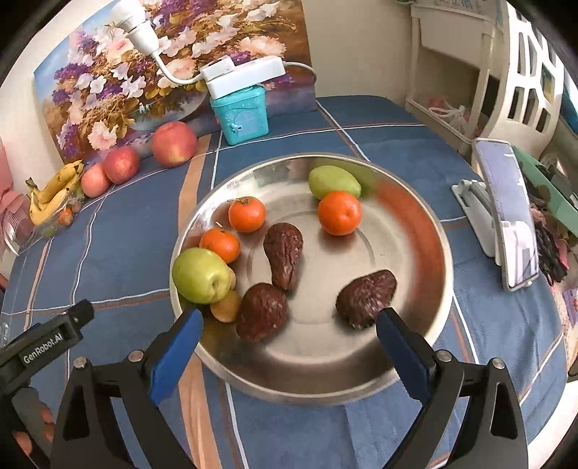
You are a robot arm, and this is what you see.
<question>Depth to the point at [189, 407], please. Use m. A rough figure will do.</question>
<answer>0.13m.</answer>
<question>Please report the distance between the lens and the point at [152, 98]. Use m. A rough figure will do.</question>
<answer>0.27m.</answer>
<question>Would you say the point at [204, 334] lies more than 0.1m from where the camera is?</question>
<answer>Yes.</answer>
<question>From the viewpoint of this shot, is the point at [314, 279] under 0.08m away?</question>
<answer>No.</answer>
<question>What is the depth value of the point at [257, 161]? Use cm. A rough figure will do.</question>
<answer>27cm.</answer>
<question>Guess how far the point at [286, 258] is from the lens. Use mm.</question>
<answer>166mm.</answer>
